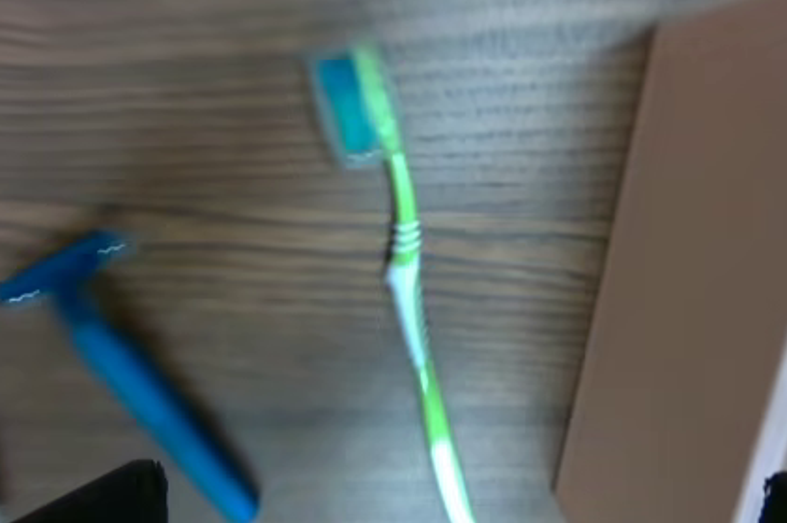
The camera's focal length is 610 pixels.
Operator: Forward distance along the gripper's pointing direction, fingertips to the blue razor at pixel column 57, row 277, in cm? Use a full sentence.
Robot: The axial distance from the jaws to the blue razor at pixel column 57, row 277 is 9.7 centimeters.
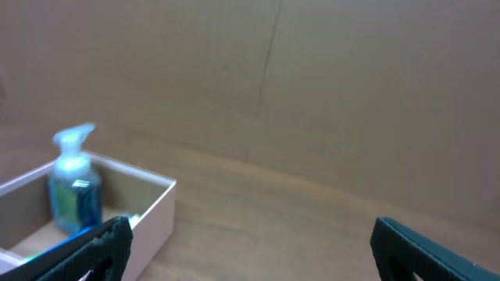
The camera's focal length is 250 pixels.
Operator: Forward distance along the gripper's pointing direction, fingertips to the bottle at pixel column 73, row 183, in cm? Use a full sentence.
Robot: The axial distance from the jaws to the bottle at pixel column 73, row 183 is 22.5 centimeters.
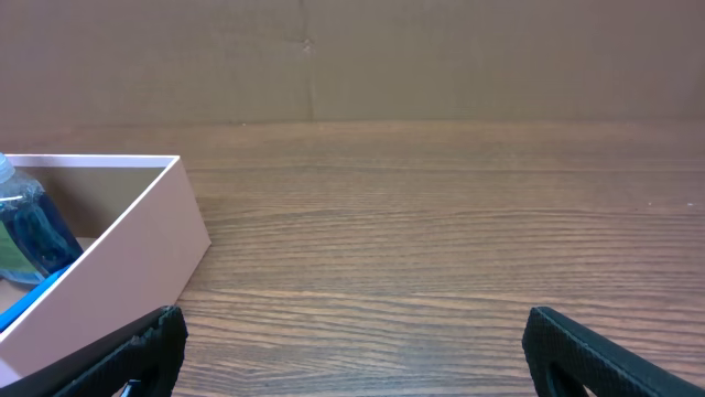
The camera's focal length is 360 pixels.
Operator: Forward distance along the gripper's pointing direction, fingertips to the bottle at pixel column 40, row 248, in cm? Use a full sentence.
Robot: The axial distance from the jaws to the bottle at pixel column 40, row 248 is 17.7 centimeters.
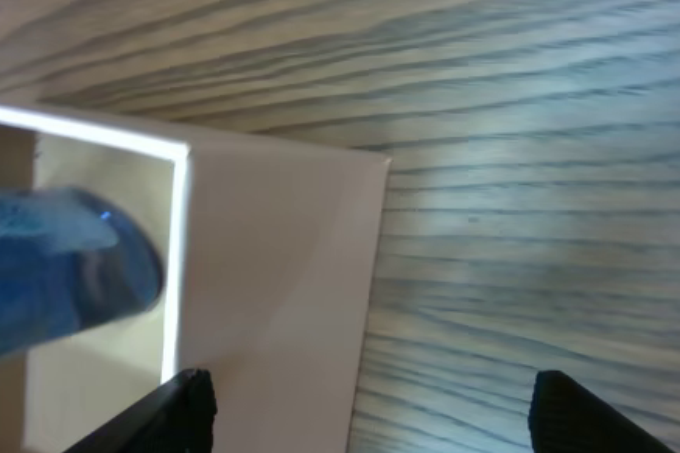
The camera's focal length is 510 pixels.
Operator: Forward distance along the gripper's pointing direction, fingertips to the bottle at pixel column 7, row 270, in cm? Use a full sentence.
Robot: The axial distance from the jaws to the bottle at pixel column 7, row 270 is 7.0 centimeters.
